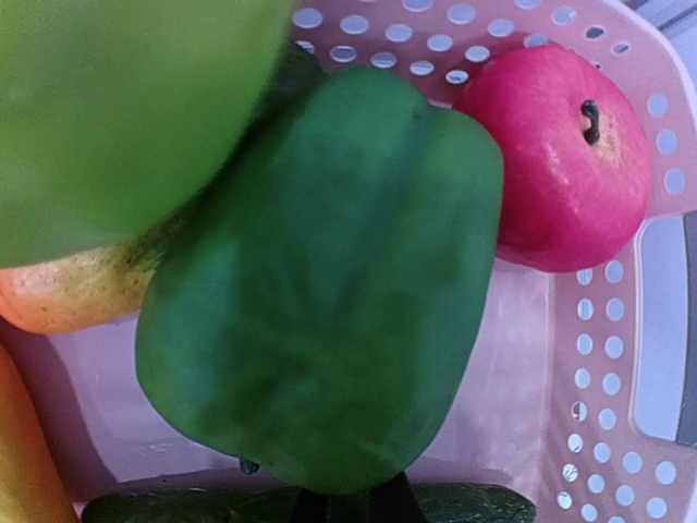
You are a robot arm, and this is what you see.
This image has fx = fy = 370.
| the spot at x=533, y=357 camera depth | 147 mm. |
| viewer distance to the spot at x=644, y=55 | 88 mm. |
| shallower of the spot at x=204, y=353 and the spot at x=466, y=440 | The spot at x=204, y=353. |
| the spot at x=339, y=159 depth from viewpoint | 64 mm. |
| the spot at x=235, y=495 → the spot at x=466, y=440 length | 93 mm. |
| estimated depth of the spot at x=235, y=495 | 107 mm. |
| the spot at x=342, y=391 distance to camera | 66 mm. |
| the spot at x=342, y=391–the spot at x=204, y=353 distance | 27 mm. |
